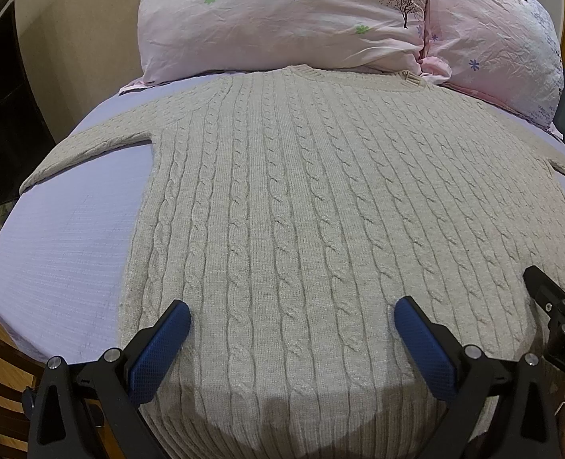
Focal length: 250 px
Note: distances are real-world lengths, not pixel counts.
Measured point to point, the spot at pixel (343, 335) and the spot at pixel (142, 57) are 54.9 cm apart.
In camera coordinates, the spot at pixel (384, 345) has a depth of 9.3 cm.
Comparing the spot at pixel (343, 335) with the spot at pixel (499, 245), the nearer to the camera is the spot at pixel (343, 335).
The estimated depth of the spot at pixel (271, 287) from the camera is 11.3 cm.
The z-distance from the camera to the spot at pixel (292, 383) is 8.6 cm.
